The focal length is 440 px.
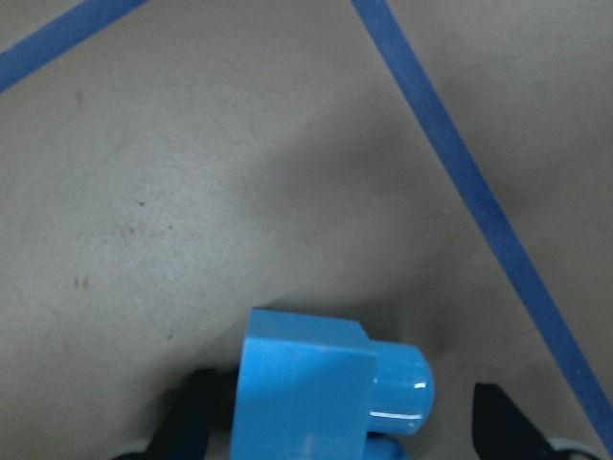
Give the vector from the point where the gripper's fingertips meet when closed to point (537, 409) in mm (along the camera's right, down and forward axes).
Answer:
(71, 7, 1)

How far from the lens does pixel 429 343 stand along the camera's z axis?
0.513 feet

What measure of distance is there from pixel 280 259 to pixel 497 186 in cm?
7.9

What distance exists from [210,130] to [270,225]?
0.037m

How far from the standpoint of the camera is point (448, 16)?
5.80 inches

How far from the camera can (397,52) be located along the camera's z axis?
147mm

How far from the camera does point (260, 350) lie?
0.120 metres

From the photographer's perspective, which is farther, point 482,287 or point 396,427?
point 482,287

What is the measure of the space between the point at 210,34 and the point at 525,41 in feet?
0.344

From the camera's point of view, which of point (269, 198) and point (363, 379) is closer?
point (363, 379)

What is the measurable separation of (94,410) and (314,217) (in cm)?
9.9

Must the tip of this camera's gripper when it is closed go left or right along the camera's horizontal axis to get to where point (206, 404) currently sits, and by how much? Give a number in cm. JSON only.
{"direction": "left", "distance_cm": 4.6}

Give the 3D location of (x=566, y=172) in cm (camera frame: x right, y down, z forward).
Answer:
(9.0, -2.1, 15.4)

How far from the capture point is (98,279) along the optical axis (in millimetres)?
146

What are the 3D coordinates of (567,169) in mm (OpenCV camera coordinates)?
(90, -22, 154)

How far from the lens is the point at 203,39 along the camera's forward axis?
0.467 ft

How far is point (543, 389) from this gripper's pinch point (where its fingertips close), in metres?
0.073

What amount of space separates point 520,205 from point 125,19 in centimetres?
14.4

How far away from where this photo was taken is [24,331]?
0.479ft

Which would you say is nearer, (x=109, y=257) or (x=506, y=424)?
(x=506, y=424)

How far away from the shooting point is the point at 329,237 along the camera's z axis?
151 mm

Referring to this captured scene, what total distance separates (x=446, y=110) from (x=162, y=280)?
11.1 cm

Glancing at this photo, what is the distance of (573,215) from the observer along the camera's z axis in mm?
156

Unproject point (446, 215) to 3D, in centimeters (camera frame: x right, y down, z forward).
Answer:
(4.7, -0.6, 15.3)
